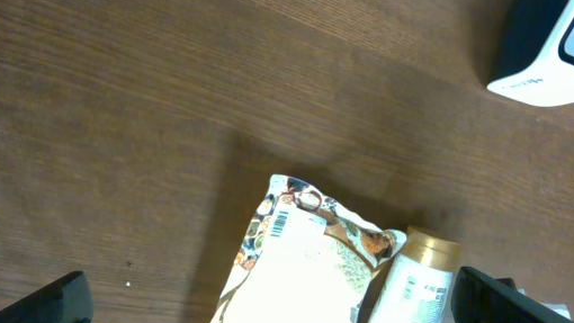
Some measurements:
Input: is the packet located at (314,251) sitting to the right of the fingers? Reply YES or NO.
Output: YES
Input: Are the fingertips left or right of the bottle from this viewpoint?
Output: left
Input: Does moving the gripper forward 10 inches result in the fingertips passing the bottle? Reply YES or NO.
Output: YES
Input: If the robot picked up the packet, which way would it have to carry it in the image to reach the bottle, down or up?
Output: down
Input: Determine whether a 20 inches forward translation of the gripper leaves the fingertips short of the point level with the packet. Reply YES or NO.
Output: NO
